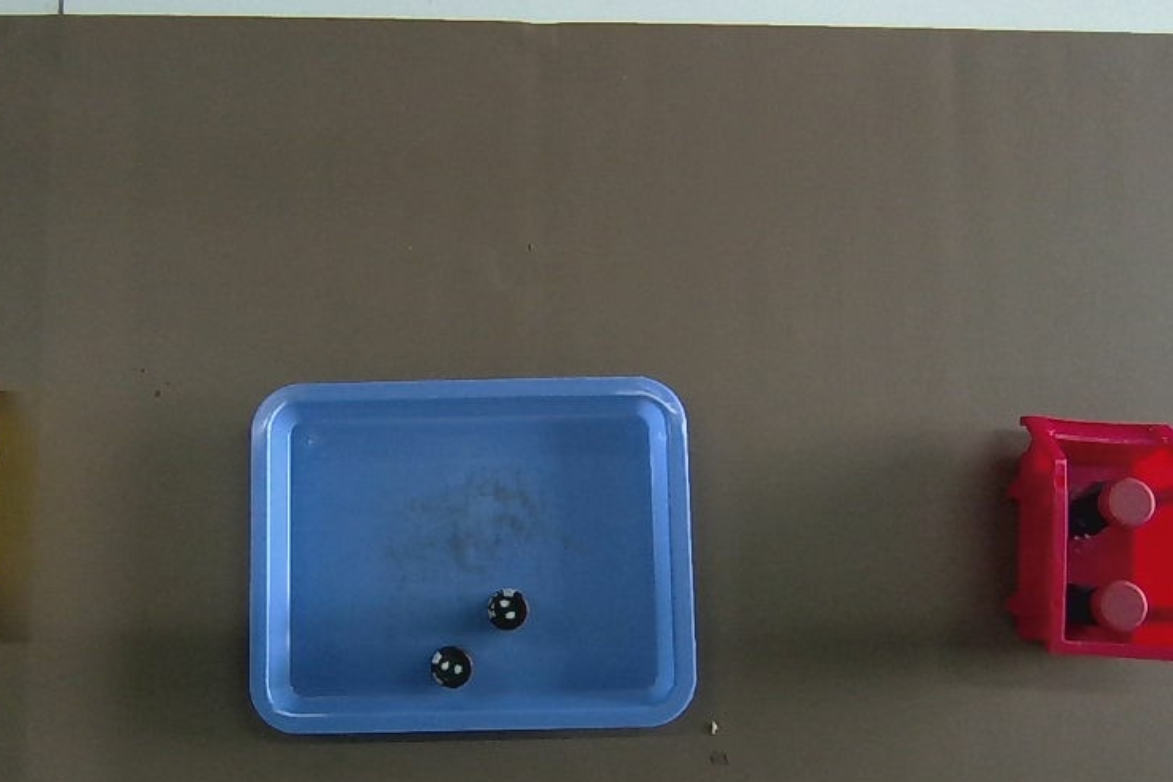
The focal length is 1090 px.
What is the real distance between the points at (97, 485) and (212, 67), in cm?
35.2
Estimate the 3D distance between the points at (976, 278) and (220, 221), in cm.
61.3
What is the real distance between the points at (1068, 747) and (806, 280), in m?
0.415
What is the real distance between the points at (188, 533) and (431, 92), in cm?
40.6
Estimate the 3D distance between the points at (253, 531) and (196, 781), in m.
0.198
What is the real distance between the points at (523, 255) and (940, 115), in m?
0.360
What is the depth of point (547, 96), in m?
0.892
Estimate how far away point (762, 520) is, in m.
0.849
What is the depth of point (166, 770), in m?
0.838
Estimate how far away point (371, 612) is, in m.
0.844
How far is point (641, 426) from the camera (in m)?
0.855
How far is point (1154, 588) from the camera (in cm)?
79.8
